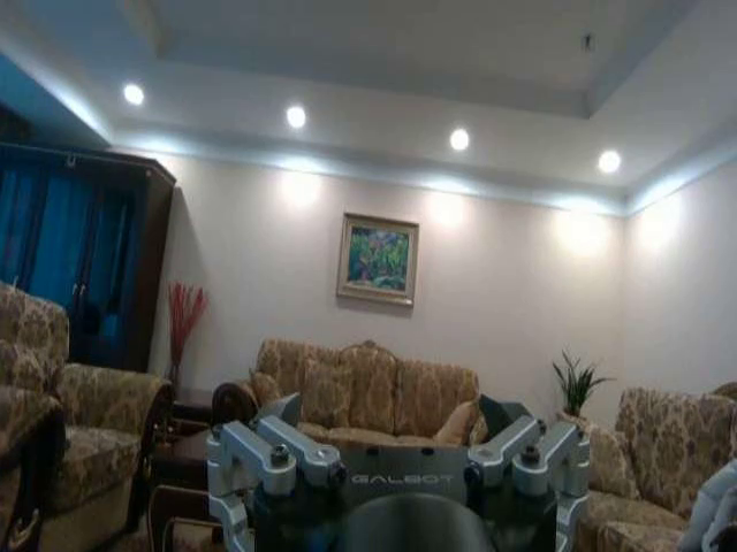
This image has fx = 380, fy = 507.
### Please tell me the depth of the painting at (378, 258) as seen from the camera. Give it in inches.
Approximately 151in.

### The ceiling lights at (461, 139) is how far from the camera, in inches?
Depth: 138in.

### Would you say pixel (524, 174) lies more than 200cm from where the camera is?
Yes.

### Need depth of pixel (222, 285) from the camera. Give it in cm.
It's 376cm away.

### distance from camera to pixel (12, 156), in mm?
Pixel (12, 156) sits about 3446mm away.

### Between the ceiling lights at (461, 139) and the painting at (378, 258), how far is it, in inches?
Roughly 46in.

